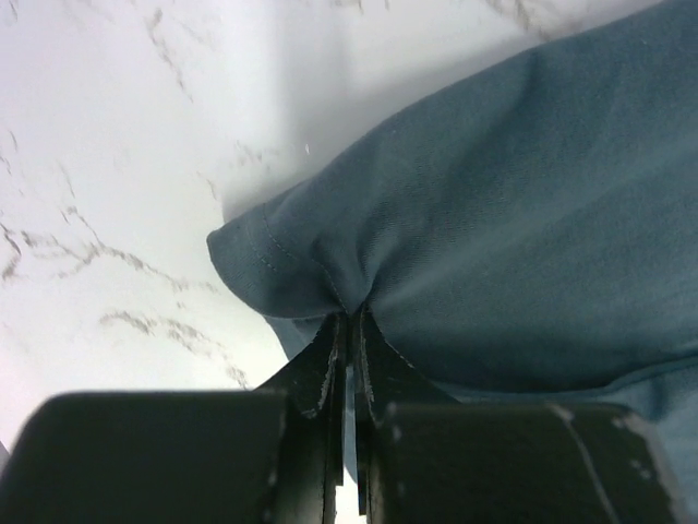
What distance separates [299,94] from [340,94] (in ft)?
0.039

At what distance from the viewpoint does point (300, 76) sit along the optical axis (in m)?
0.118

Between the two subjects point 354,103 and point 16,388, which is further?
point 16,388

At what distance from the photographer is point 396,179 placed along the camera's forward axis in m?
0.124

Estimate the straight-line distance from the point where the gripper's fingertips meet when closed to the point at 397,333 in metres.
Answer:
0.017

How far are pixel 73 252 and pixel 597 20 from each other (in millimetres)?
179

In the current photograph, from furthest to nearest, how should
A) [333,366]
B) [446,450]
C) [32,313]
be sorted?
[32,313] → [333,366] → [446,450]

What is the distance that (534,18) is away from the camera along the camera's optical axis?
10.6 centimetres

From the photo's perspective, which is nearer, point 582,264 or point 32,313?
point 582,264

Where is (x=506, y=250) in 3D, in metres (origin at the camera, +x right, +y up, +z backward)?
(0.047, 0.004, -0.134)

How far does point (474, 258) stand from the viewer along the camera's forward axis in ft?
0.443

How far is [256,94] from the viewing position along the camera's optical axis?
0.399ft

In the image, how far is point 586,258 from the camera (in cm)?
13.2

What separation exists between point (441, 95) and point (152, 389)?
0.168m

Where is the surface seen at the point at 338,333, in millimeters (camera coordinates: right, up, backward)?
(-4, -18, -114)

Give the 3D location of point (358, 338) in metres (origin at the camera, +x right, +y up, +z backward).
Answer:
(0.001, -0.019, -0.110)

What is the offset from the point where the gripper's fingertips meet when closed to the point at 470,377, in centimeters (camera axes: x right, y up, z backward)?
(4.4, -2.3, -0.7)

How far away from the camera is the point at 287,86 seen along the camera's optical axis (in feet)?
0.393

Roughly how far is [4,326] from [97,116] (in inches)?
4.21

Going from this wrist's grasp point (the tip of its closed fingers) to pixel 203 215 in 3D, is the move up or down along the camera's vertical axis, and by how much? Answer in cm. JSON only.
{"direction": "up", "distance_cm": 3.5}

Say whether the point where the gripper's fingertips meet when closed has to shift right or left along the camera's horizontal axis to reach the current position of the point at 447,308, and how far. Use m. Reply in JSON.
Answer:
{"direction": "right", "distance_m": 0.033}

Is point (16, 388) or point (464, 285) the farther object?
point (16, 388)

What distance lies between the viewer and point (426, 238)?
13.2cm

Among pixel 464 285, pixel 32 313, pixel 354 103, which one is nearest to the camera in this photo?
pixel 354 103

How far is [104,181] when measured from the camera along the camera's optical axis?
139 millimetres

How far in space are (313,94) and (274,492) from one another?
0.108m
